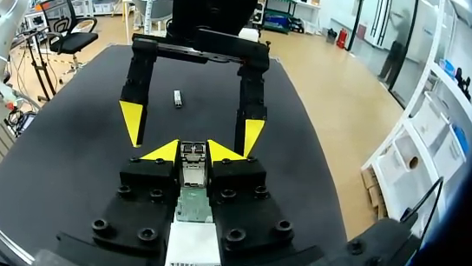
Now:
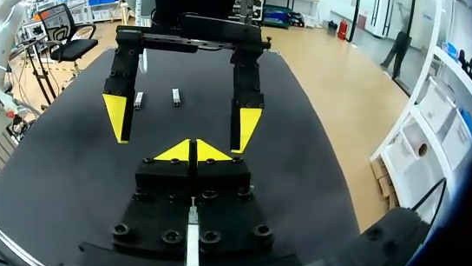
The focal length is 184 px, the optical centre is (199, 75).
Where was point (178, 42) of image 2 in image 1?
[190, 53]
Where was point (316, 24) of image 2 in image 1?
[315, 31]
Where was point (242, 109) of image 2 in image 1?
[247, 121]
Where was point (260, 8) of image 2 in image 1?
[261, 11]
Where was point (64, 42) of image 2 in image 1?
[64, 34]
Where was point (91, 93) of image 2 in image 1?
[91, 90]
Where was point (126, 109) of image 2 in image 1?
[141, 116]
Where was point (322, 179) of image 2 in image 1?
[313, 186]
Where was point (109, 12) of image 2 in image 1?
[110, 6]
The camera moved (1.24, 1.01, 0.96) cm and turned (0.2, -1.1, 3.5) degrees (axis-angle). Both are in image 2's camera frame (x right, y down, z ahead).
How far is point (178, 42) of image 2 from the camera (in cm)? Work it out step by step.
Match in image 1: (190, 53)
Lens distortion: small
Corrected for the turn = (190, 53) rotated by (-0.2, 1.1, -3.5) degrees = (192, 54)
Disparity in x = 192 - 178 = 14 px
Pixels from centre = 192 - 199 = -7 px
Depth = (focal length * move right - pixels from centre * move ahead) / disparity = (184 * 1.24 - (-7) * 0.96) / 14 = (228.16 - (-6.72)) / 14 = 234.88 / 14 = 16.8 cm
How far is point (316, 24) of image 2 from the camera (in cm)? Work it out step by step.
Match in image 1: (315, 31)
Lens distortion: too large to triangulate
Estimated depth ≈ 368.2 cm
